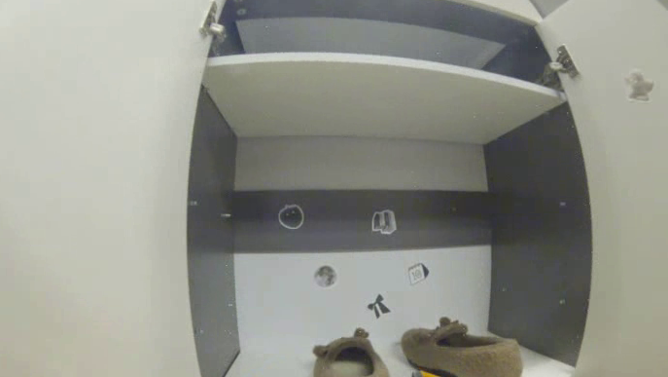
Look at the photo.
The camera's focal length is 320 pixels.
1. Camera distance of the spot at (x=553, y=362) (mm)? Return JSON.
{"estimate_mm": 315}
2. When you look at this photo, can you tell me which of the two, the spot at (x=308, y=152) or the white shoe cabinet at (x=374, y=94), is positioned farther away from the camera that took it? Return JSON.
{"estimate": "spot at (x=308, y=152)"}
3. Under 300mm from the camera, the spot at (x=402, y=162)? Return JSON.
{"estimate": false}
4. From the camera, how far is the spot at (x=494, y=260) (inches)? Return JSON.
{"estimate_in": 22.4}
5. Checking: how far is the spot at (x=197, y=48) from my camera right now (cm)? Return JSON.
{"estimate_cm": 28.6}
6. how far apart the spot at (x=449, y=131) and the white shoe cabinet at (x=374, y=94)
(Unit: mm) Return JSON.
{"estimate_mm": 211}
